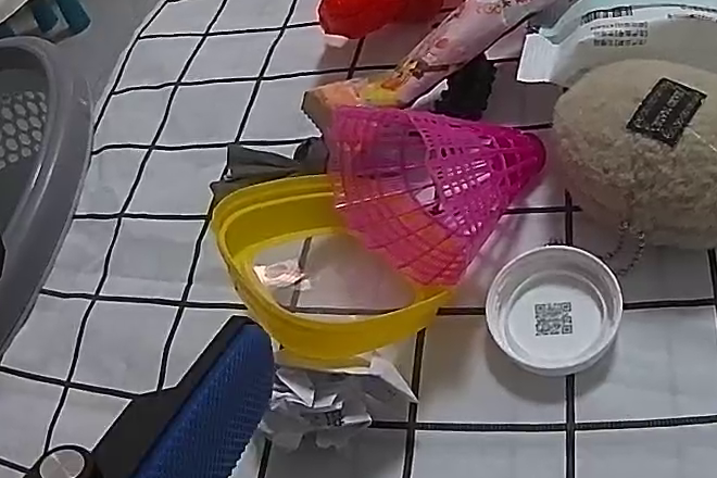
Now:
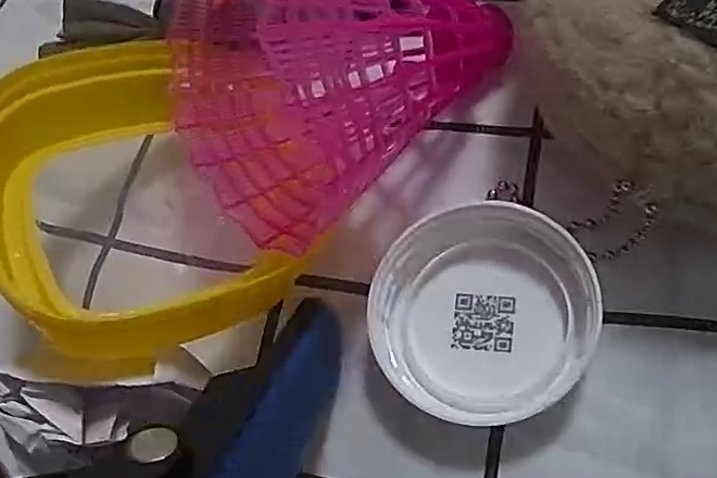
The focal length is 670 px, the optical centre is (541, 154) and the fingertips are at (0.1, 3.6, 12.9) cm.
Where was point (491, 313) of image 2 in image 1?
[557, 313]
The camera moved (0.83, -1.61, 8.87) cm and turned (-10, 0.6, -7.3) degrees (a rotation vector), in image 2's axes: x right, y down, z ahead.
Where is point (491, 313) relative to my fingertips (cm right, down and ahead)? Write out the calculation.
In image 1: (557, 313)
Lens distortion: small
With the camera's turn undone = (557, 313) rotated by (10, -0.6, 7.3) degrees = (537, 194)
Parallax in y = 194 - 313 = -119 px
Pixels from centre = 194 - 154 = 40 px
Depth = (focal length · move down - pixels from centre · move ahead) / parallax = (670 · (-1.61) - 40 · 8.87) / (-119) = (-1078.7 - 354.8) / (-119) = -1433.5 / (-119) = 12.0 cm
Right of the camera = (x - centre x) · depth / focal length = (491 - 541) · 12.0 / 670 = -0.9 cm
Down from the camera = (y - centre y) · depth / focal length = (313 - 154) · 12.0 / 670 = 2.8 cm
Offset = (right, down, depth) - fingertips = (-0.9, 2.8, 12.0) - (0.1, 3.6, 12.9) = (-1.0, -0.8, -0.9) cm
Is that point where the fingertips would close? yes
